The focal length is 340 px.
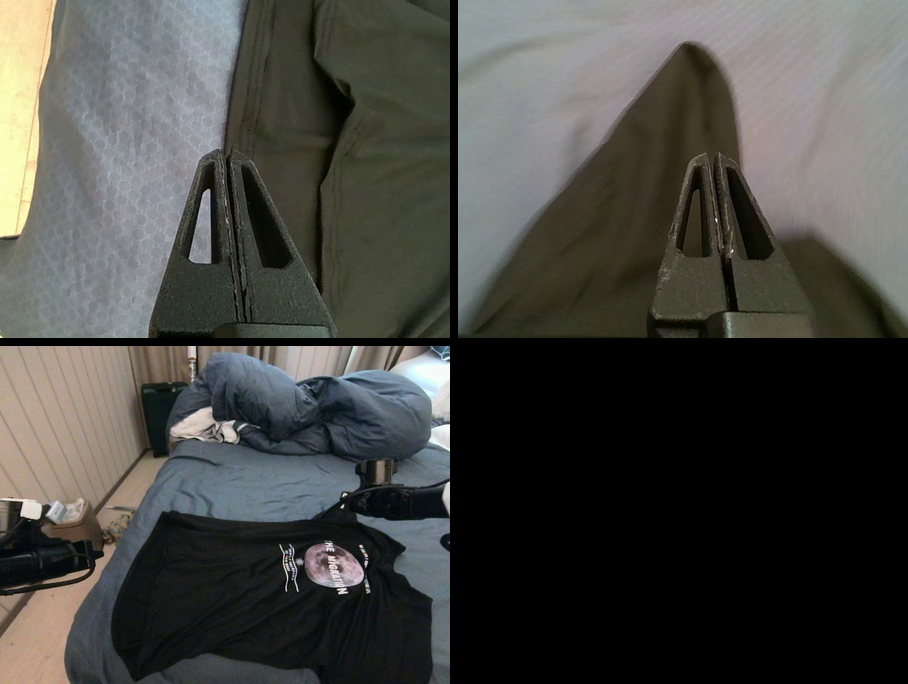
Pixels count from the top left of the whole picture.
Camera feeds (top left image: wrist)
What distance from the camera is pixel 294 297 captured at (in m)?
0.077

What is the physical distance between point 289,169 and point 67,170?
0.452 feet

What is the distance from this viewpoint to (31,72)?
2.573 ft

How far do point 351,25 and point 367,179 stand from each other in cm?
10.6

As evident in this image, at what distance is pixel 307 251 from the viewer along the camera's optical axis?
22.1 cm

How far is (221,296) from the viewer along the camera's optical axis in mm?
76

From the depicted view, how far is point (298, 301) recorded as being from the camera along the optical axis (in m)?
0.077

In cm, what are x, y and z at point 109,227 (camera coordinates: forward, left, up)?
(19.1, 6.8, -3.4)

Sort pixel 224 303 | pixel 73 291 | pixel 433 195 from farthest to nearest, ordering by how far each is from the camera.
pixel 433 195
pixel 73 291
pixel 224 303

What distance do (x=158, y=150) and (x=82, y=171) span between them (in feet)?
0.153

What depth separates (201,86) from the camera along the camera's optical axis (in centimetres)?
19.7

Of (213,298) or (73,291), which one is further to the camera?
(73,291)

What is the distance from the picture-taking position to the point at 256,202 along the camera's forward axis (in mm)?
102

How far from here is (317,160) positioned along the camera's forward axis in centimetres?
22.7

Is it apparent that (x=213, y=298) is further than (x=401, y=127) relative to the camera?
No

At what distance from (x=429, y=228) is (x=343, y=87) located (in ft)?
0.413

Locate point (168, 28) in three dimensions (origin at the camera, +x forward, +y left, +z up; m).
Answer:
(0.190, 0.033, 0.080)
